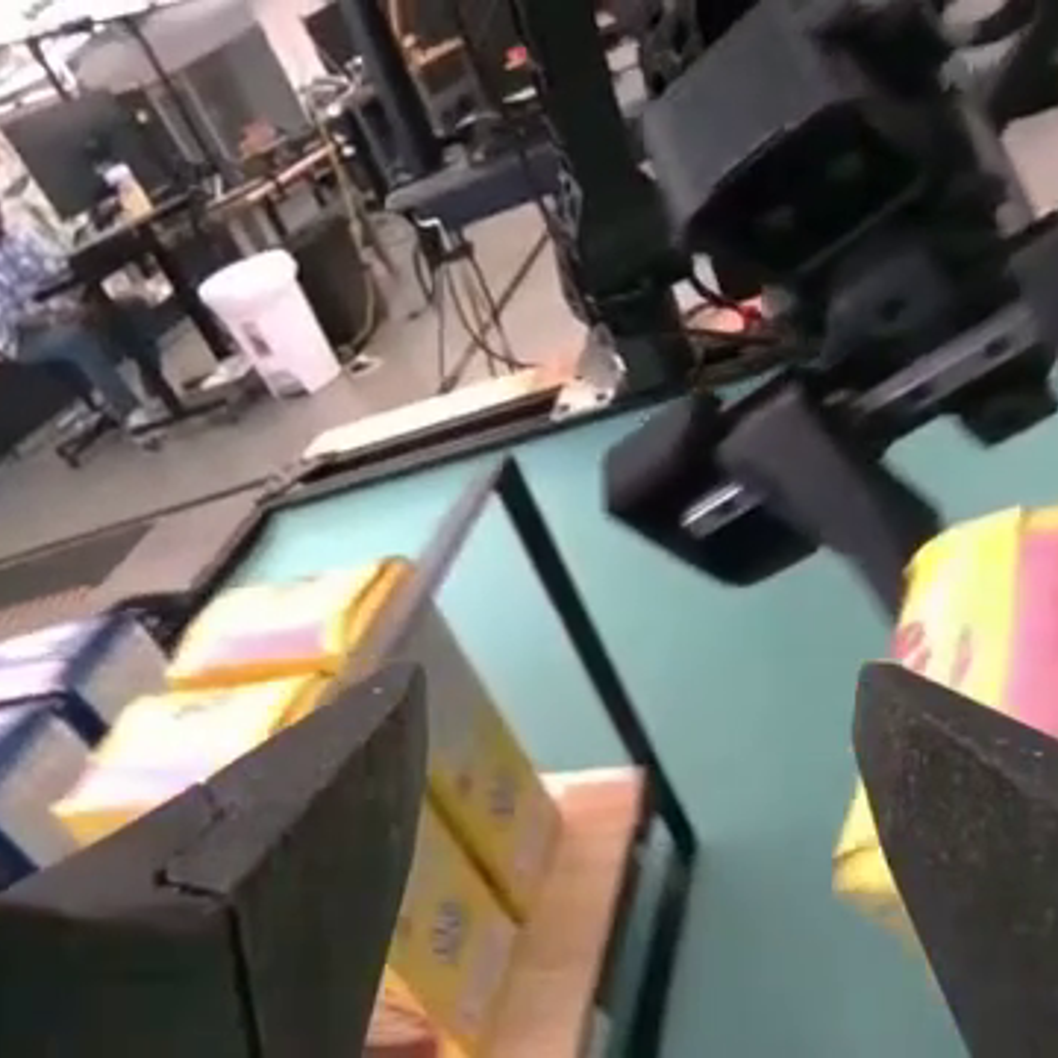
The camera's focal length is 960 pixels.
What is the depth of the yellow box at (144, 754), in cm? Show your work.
Real size ~ 6.4 cm
Edge pixels: (58, 805), (269, 682)
Apparent size = sqrt((269 - 58)**2 + (805 - 682)**2) = 244 px
Distance = focal length * real size / apparent size = 960 * 6.4 / 244 = 25.2 cm
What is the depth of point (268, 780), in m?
0.075
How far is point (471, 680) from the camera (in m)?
0.304
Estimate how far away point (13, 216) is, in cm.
402.5
